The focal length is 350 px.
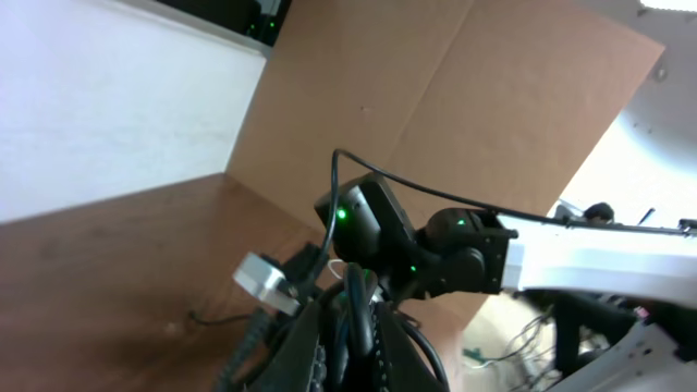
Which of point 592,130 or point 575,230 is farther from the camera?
point 592,130

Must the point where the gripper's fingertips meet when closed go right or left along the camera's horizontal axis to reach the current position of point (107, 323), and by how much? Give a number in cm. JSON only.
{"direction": "left", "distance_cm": 32.8}

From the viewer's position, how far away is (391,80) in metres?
0.871

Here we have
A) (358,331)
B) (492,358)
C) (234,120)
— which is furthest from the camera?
(492,358)

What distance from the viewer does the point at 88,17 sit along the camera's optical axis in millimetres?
501

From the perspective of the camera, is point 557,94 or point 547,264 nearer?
point 547,264

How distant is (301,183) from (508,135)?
545 millimetres

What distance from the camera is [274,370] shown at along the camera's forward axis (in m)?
0.060

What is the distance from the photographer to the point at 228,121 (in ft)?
3.075

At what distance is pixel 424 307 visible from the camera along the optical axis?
915mm

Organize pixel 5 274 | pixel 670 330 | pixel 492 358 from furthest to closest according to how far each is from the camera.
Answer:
pixel 492 358
pixel 5 274
pixel 670 330

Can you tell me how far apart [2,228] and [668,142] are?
4.254 metres

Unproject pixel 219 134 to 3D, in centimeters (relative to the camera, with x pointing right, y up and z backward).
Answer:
(-34.8, 16.3, -93.4)

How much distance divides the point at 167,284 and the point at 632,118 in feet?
12.927

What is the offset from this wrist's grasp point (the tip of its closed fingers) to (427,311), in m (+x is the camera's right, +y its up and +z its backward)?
(0.195, -0.261, -0.803)

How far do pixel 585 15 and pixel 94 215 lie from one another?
1.066 metres

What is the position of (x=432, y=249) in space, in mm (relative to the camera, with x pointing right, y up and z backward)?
(70, -46, -302)

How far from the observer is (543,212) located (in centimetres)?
85.2

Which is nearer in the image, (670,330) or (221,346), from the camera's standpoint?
(670,330)

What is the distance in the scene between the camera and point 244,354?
28.9 centimetres

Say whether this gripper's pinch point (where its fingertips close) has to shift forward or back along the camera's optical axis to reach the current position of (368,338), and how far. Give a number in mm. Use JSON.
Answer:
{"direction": "back", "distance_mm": 18}

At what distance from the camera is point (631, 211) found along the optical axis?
3.267m

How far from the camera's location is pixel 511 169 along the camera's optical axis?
0.848m

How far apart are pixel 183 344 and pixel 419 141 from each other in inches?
26.09

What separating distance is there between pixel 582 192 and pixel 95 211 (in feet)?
12.561

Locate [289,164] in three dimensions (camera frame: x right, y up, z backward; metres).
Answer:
(-0.172, 0.086, -0.987)

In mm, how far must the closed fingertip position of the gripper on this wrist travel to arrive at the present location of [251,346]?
231
